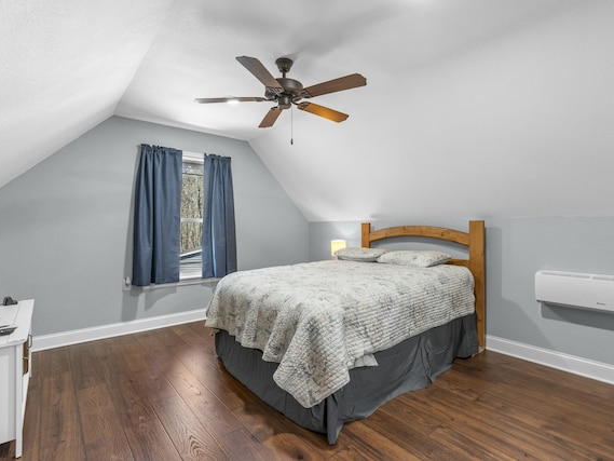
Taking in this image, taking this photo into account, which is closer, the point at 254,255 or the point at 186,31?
the point at 186,31

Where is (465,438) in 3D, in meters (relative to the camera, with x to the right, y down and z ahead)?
(0.93, 1.22, 1.84)

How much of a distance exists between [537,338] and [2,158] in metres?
4.47

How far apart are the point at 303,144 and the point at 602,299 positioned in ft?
10.8

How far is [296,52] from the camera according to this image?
7.70ft

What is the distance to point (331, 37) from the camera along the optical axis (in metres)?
2.14

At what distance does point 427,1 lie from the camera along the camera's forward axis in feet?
5.71

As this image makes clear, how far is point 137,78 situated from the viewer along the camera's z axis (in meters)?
2.87

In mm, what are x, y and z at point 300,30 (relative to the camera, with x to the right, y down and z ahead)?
(-38, -1294, 2086)

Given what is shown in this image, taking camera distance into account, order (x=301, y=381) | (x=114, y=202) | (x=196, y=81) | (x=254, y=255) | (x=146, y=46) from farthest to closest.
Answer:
1. (x=254, y=255)
2. (x=114, y=202)
3. (x=196, y=81)
4. (x=146, y=46)
5. (x=301, y=381)

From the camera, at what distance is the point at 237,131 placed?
14.2 feet

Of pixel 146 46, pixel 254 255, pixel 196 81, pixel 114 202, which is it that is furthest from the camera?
pixel 254 255

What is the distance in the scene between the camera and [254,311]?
2372mm

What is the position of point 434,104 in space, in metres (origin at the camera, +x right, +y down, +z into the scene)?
(1.08, -1.07, 2.67)

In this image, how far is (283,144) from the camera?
171 inches

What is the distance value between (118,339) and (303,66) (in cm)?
344

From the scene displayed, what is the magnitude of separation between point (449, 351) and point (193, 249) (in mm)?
3506

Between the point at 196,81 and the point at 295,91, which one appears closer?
the point at 295,91

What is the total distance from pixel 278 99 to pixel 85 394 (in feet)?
8.60

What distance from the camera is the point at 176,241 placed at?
413 centimetres

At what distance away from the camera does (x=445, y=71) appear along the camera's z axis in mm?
2402

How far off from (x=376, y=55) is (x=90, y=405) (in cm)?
322

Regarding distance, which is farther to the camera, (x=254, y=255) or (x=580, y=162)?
(x=254, y=255)
